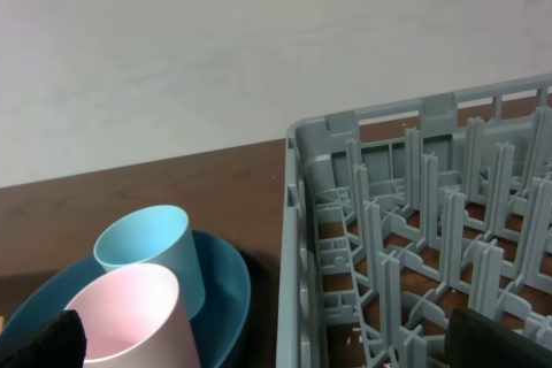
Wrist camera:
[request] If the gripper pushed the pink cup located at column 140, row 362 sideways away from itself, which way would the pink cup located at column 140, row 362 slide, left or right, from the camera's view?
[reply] left
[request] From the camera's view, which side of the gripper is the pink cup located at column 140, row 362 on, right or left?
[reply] left
